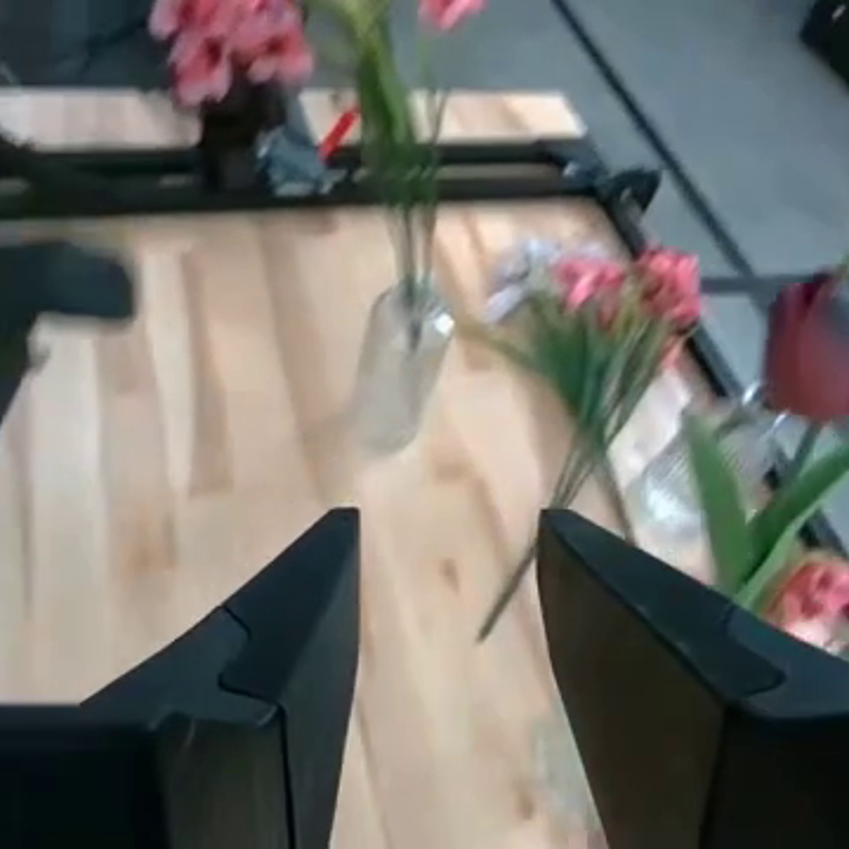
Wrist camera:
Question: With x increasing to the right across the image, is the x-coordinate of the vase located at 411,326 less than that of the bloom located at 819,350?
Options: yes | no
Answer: yes

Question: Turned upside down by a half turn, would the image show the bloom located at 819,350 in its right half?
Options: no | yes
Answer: no

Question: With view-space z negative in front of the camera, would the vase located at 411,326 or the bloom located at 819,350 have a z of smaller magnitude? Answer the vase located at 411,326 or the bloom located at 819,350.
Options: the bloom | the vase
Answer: the bloom

